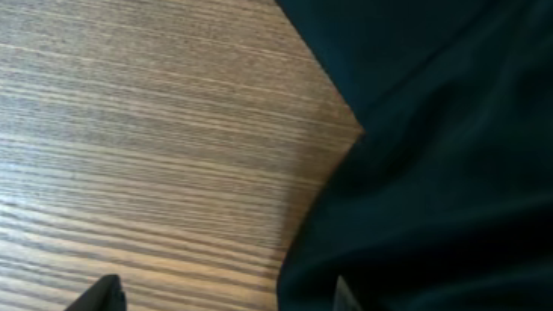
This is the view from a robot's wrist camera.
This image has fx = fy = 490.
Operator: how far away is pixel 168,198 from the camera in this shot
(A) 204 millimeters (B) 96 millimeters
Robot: (A)
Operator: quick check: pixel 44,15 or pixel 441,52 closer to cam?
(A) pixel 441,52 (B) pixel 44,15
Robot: (B)
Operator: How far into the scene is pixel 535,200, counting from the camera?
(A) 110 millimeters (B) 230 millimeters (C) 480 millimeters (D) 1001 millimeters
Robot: (B)
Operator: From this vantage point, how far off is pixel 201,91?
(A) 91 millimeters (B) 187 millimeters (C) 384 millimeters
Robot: (B)
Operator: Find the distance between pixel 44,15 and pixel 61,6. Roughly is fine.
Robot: 7 millimeters.
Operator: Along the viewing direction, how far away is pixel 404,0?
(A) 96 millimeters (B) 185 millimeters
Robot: (B)
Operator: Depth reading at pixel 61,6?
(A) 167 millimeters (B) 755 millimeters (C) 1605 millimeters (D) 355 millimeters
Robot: (A)
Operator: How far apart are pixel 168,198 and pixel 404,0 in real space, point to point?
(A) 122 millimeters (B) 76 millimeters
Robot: (A)
